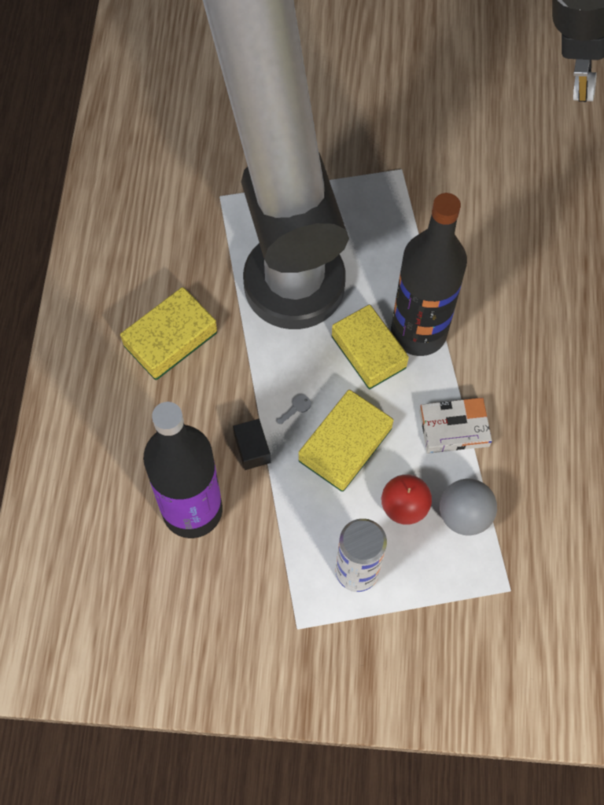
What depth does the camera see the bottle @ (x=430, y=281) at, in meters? 1.31 meters.
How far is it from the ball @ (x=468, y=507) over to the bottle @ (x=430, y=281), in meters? 0.27 meters.
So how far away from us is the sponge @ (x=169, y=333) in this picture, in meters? 1.46 meters.
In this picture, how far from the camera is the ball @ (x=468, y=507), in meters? 1.34 meters.
